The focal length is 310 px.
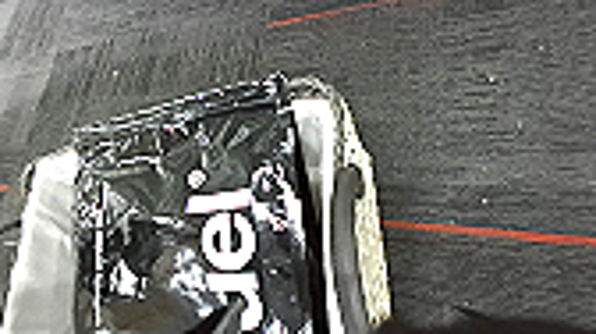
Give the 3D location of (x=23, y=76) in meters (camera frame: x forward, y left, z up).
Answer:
(0.832, 0.721, 0.253)

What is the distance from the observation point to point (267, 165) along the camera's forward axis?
0.804 ft

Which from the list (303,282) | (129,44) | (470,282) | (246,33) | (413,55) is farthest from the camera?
(129,44)

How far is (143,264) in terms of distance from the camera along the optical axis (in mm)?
285

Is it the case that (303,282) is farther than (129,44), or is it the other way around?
(129,44)

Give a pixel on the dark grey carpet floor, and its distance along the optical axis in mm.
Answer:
[480,115], 356 mm

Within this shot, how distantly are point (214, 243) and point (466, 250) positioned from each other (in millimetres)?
257

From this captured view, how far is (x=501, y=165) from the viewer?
33.3 cm

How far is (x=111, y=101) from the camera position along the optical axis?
2.107 feet

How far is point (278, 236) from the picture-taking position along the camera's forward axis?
0.771 feet

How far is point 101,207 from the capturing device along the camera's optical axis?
318mm

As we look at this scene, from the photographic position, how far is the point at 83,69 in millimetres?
722

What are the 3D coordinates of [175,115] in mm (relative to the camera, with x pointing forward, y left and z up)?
(293, 108, 52)

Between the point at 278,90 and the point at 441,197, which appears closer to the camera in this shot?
the point at 278,90

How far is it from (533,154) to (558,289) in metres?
0.133

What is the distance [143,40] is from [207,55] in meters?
0.197

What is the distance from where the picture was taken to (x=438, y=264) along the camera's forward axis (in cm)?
32.9

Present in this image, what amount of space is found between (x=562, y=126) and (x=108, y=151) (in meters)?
0.478
